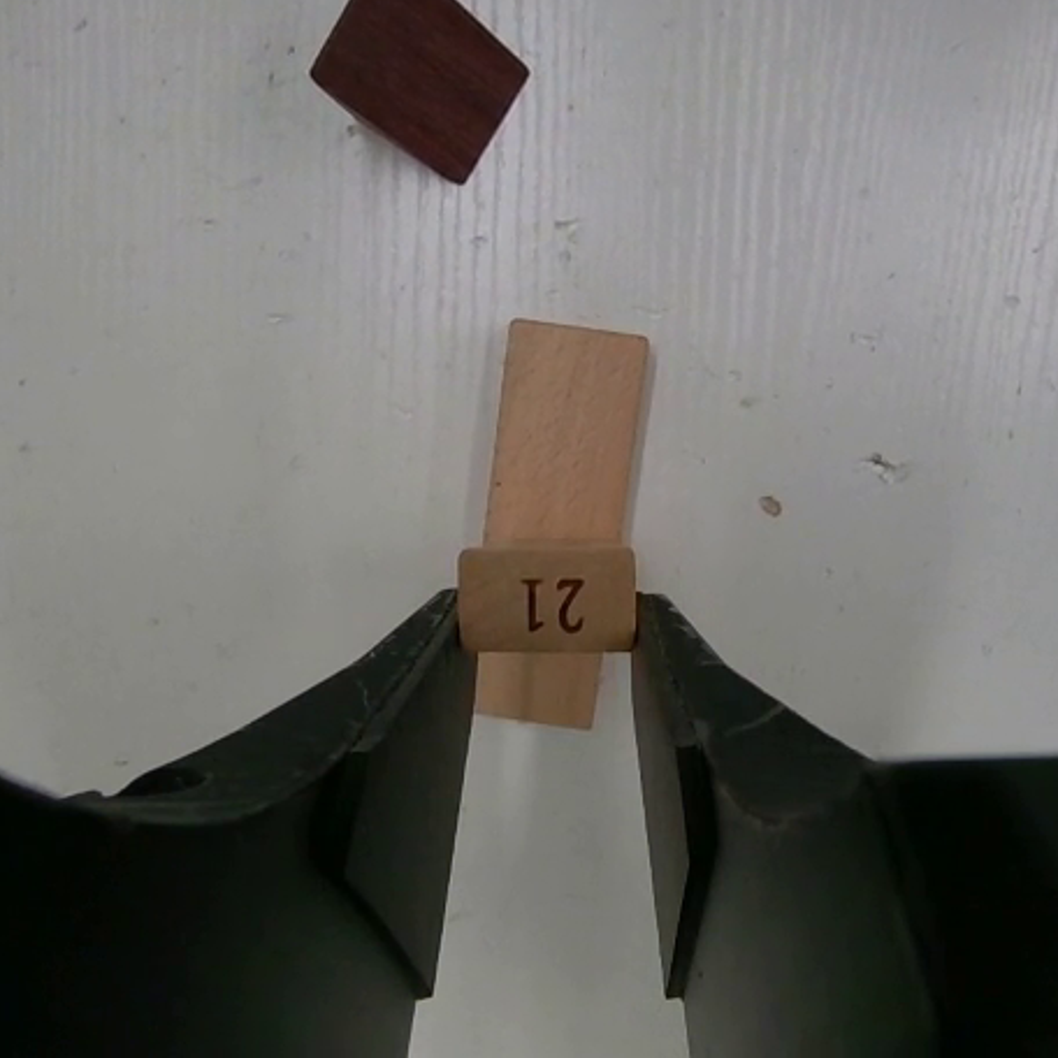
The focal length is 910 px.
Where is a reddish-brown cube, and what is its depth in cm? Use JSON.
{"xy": [414, 66], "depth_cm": 18.1}
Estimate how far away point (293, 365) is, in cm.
20.8
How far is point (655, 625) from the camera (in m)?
0.123
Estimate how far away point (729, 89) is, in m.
0.195
